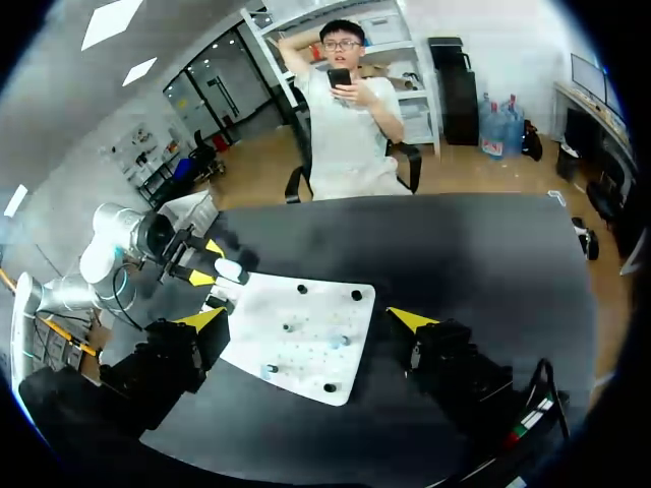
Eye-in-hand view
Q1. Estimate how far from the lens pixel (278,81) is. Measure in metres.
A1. 2.98 m

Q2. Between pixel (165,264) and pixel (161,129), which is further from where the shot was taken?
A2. pixel (161,129)

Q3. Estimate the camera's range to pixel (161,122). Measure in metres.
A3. 3.41 m

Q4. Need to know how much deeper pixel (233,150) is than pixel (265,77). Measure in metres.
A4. 0.97 m

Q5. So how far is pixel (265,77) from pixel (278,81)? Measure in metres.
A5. 0.25 m

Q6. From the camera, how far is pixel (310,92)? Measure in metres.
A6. 0.83 m

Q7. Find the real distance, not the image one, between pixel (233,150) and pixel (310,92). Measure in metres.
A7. 3.66 m

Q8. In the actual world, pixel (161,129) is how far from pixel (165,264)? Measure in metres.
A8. 5.05 m

